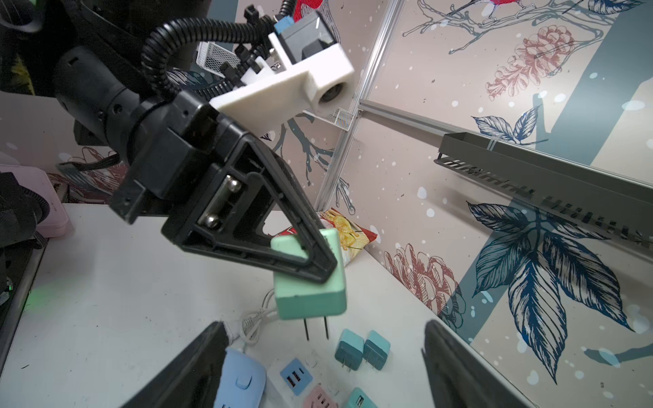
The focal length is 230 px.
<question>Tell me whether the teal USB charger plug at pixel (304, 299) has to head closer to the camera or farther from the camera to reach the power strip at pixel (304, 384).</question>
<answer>farther</answer>
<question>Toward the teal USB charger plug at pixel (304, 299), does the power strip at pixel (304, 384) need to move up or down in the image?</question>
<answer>up</answer>
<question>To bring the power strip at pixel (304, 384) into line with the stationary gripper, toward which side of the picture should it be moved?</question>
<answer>right</answer>
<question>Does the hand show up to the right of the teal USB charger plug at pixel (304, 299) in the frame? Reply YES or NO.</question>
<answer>YES</answer>
